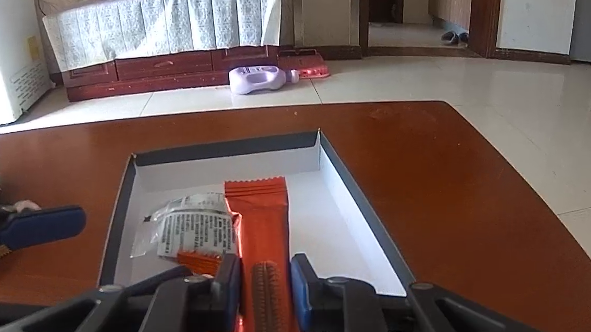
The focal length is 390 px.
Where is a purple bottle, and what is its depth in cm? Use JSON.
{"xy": [256, 78], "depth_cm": 175.7}
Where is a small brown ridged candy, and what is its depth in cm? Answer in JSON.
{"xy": [269, 307], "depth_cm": 11.5}
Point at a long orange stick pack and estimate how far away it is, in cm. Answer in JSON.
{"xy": [262, 208], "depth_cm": 15.0}
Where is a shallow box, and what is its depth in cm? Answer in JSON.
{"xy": [349, 184], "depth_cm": 27.3}
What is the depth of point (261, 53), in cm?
185.1
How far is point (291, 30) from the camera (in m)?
2.172
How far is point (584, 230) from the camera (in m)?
0.870
